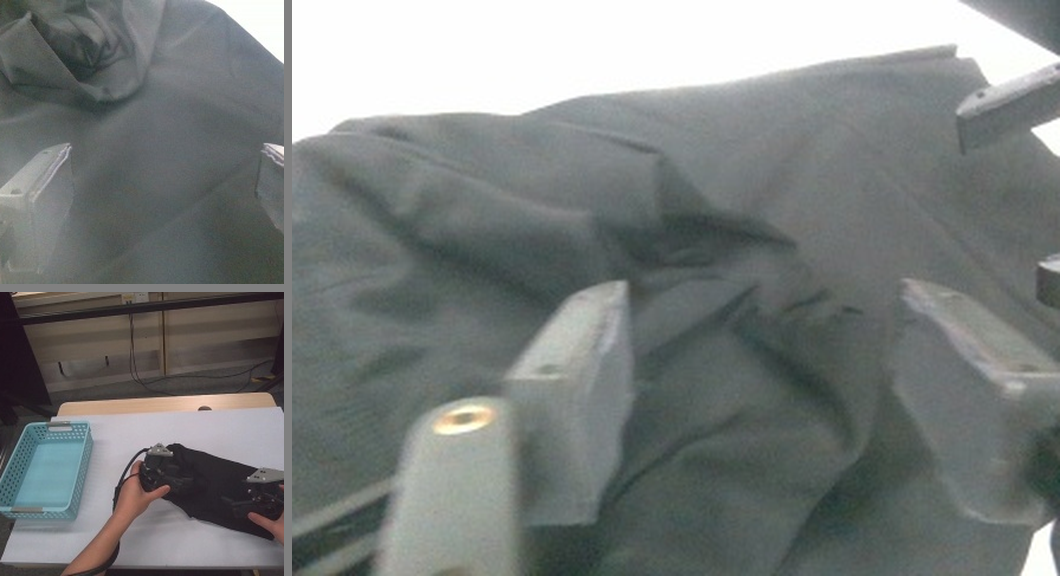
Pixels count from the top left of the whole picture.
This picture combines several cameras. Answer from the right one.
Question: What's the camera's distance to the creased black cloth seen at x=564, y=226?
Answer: 0.177m.

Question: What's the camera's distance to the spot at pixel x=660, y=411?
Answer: 0.159m.

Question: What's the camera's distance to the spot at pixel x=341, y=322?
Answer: 0.158m.

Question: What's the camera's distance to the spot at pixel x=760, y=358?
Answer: 0.171m.

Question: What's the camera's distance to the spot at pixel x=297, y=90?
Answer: 0.192m.

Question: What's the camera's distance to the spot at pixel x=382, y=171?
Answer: 0.179m.

